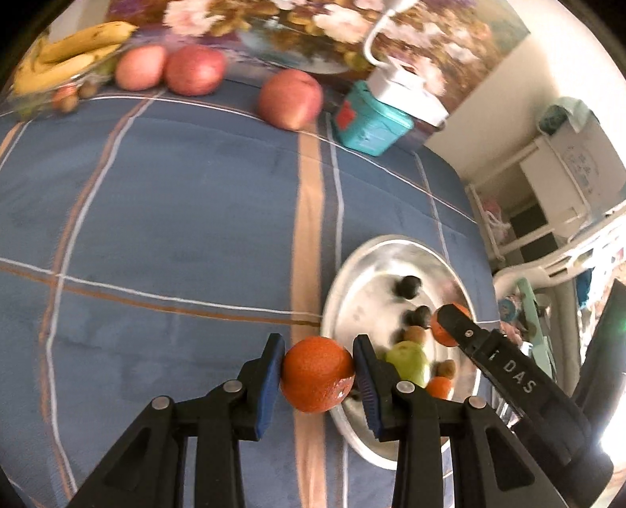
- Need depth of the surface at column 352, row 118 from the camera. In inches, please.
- Roughly 11.1 inches
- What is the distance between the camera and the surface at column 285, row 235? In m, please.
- Roughly 0.208 metres
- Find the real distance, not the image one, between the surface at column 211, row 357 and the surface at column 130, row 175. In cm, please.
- Roughly 16.8 centimetres
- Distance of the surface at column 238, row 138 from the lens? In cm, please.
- Roughly 22.5 centimetres
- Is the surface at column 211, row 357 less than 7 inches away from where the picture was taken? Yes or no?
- Yes
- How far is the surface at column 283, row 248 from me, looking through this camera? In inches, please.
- Roughly 8.0 inches
